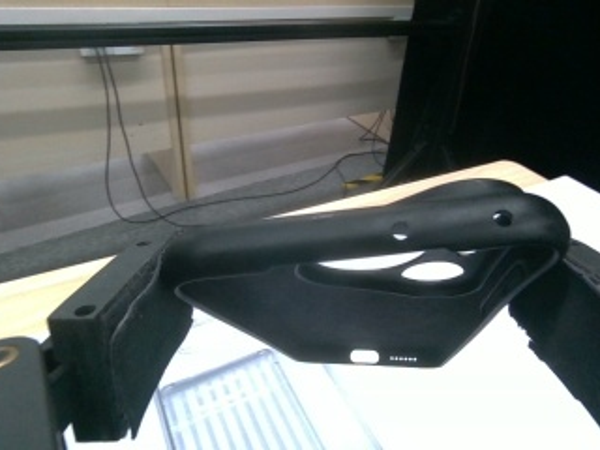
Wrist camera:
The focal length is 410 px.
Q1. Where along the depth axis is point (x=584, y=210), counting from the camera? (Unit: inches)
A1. 22.0in

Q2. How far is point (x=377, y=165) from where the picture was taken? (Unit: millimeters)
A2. 2104mm

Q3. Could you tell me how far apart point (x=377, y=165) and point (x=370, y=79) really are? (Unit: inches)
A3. 17.6in

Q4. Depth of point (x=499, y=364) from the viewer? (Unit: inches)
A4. 13.7in

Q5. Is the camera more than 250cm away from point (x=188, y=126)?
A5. nope

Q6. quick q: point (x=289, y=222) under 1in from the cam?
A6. nope

